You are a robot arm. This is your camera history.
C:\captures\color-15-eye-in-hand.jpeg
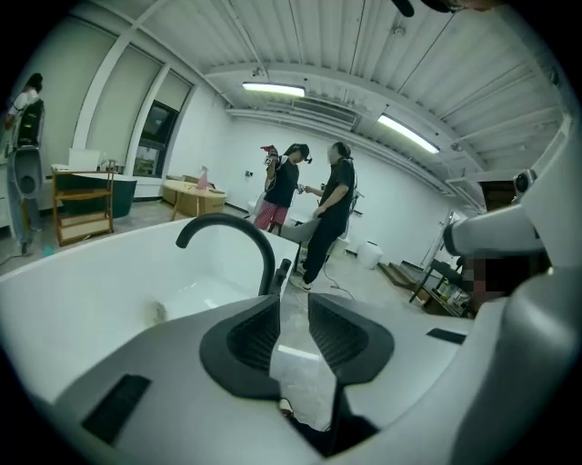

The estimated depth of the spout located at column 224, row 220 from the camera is 0.23 m.
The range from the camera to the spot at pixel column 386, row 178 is 2.83 m.
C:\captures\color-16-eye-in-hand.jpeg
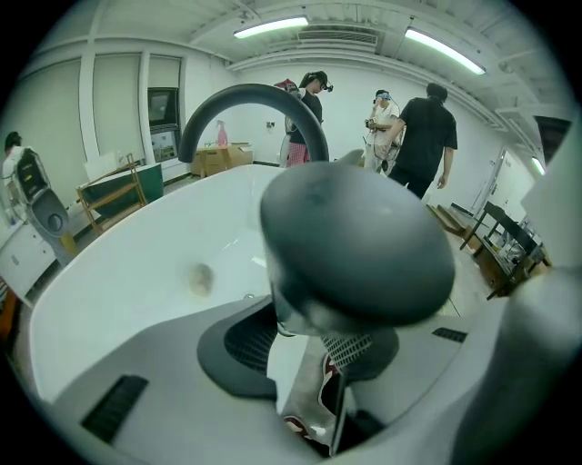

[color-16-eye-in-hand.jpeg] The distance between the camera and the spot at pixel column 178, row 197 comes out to 0.54 m.
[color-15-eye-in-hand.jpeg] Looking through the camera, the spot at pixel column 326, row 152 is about 2.91 m away.
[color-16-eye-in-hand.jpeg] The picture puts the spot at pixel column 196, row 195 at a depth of 0.64 m.
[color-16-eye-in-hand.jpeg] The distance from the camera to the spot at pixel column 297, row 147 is 1.33 m.
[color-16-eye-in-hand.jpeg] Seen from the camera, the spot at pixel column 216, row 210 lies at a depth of 0.76 m.
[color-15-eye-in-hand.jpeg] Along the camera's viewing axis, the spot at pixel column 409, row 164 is 2.33 m out.
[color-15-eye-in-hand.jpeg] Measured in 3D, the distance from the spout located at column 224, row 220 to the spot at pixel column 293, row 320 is 1.07 m.
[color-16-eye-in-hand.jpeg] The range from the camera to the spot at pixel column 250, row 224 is 1.05 m.
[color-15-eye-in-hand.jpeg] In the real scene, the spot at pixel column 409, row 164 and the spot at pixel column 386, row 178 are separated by 0.65 m, point to point.
